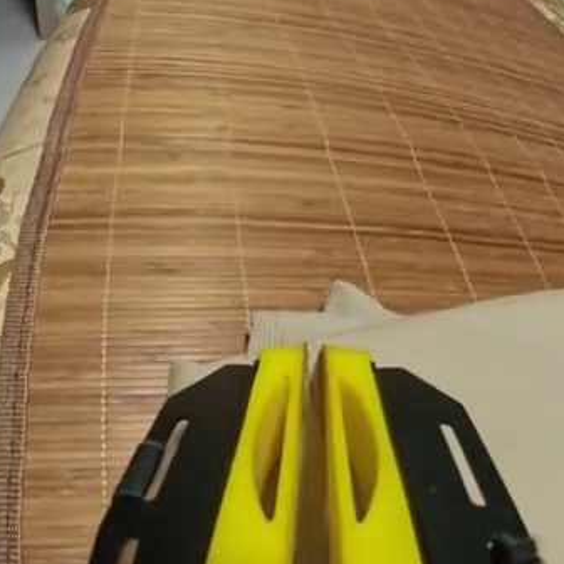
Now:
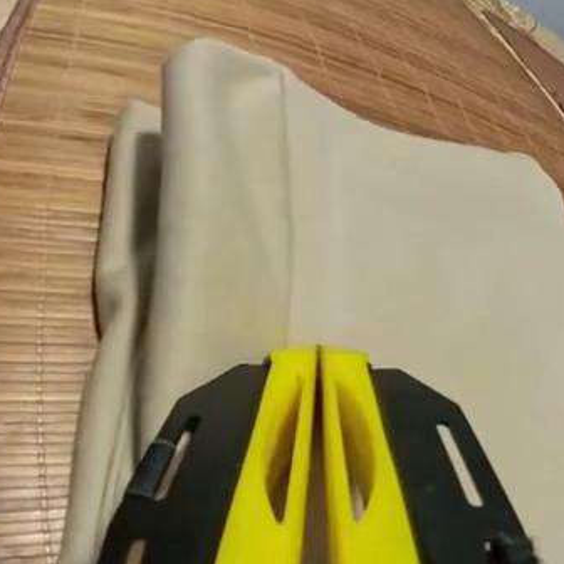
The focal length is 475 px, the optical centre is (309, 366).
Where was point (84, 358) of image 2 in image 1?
out of view
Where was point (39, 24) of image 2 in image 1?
[61, 196]
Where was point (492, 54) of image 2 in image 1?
out of view
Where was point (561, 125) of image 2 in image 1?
out of view
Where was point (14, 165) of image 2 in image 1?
[47, 449]
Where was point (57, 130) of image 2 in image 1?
[94, 380]
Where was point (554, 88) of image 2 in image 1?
out of view
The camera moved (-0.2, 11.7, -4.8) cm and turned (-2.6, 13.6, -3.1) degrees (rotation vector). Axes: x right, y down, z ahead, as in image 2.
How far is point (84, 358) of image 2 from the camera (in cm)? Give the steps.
Same point in image 1: out of view, so can't triangulate
Estimated depth ≈ 17.6 cm
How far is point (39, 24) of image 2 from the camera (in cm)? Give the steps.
Same point in image 1: (61, 196)
Lens distortion: too large to triangulate
Estimated depth ≈ 24.2 cm
